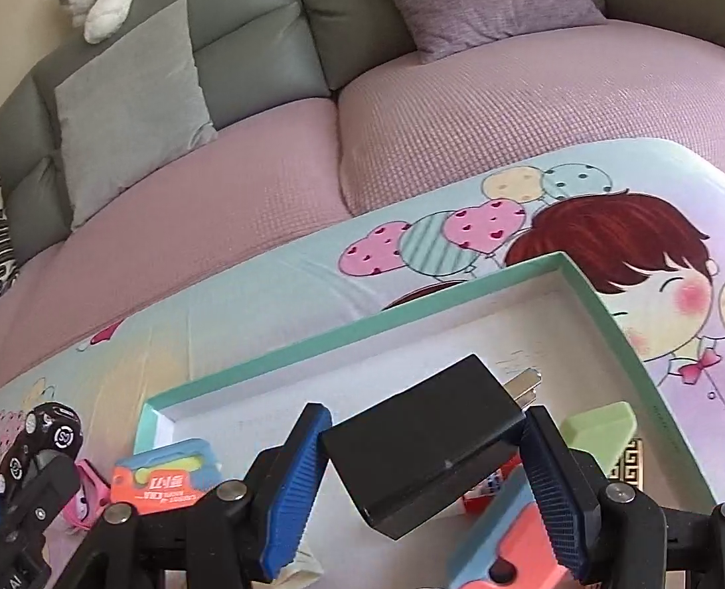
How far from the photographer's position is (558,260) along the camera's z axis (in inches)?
8.17

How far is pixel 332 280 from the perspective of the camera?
305 mm

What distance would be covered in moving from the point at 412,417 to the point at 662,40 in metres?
0.78

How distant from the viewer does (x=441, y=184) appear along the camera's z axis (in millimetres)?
394

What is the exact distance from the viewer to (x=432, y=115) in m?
0.46

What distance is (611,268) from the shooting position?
8.51 inches

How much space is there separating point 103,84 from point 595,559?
39.93 inches

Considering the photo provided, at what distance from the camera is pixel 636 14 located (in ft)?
1.94

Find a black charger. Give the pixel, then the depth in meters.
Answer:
[423, 454], 0.095 meters

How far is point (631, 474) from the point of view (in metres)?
0.13

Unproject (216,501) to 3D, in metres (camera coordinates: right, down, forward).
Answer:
(-0.032, 0.042, 0.074)

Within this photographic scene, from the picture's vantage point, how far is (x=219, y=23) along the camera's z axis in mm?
748

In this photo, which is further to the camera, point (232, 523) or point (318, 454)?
point (318, 454)

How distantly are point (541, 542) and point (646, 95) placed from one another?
1.635 ft

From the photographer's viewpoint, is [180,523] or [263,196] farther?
[263,196]

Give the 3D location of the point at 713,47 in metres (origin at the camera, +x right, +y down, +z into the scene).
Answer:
(0.589, -0.452, 0.413)

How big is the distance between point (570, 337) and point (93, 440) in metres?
0.38

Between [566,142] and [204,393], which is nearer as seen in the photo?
[204,393]
